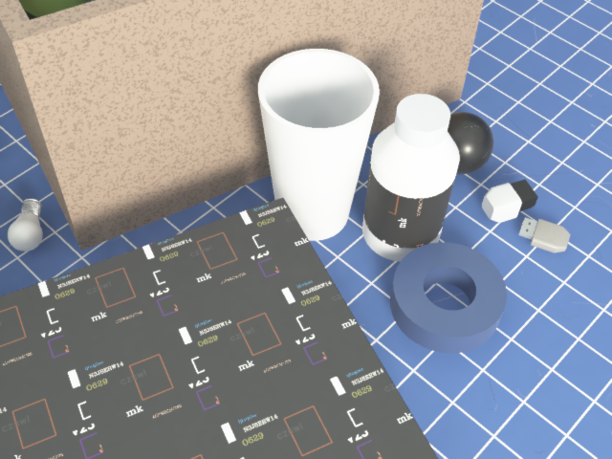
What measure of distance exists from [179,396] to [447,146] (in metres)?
0.203

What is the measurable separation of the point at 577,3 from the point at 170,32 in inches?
16.07

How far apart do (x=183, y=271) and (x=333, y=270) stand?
0.358 feet

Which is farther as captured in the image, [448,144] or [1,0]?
[448,144]

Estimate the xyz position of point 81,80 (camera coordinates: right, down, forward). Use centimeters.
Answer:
(-11.8, -7.8, 42.8)

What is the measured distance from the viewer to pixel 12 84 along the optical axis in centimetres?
50.2

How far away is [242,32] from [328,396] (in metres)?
0.207

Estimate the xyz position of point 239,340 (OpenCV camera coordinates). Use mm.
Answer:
(-35, 58, 428)

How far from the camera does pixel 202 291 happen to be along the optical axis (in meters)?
0.446

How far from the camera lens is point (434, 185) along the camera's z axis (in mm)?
468

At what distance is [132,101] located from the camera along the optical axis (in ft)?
1.498

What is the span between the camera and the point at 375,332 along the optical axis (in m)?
0.494

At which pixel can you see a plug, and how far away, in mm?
[545, 234], 534 mm

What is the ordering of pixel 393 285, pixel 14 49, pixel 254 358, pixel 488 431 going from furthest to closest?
pixel 393 285, pixel 488 431, pixel 254 358, pixel 14 49

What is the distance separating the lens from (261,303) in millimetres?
442

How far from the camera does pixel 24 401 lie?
0.404 meters

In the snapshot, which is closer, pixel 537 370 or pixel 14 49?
pixel 14 49

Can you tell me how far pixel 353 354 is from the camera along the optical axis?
0.425 meters
